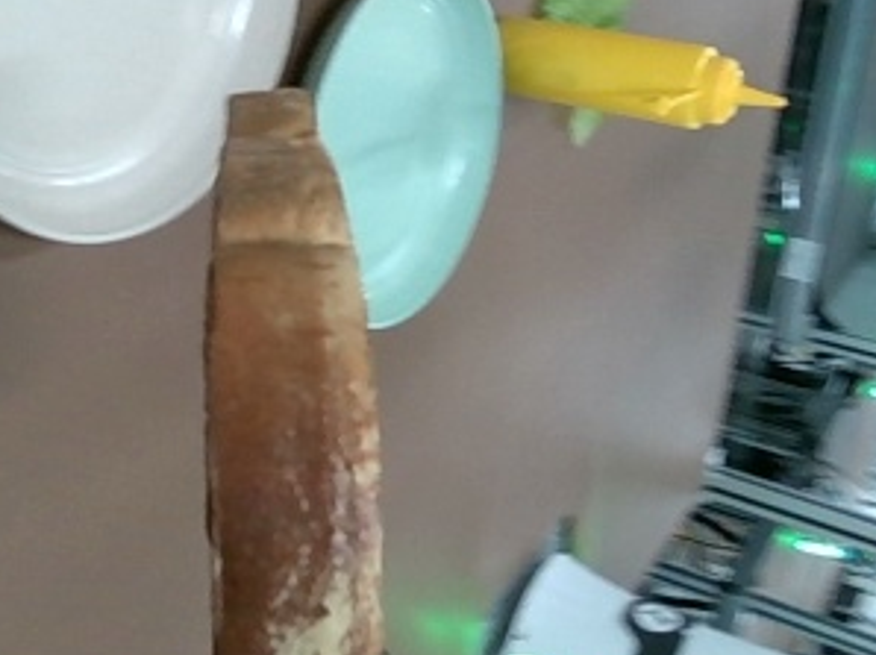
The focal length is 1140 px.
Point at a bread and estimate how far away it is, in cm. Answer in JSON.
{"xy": [292, 418], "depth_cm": 12.2}
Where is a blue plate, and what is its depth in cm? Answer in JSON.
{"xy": [410, 66], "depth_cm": 64.2}
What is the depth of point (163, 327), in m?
0.514
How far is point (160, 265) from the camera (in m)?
0.502
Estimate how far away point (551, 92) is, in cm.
72.3
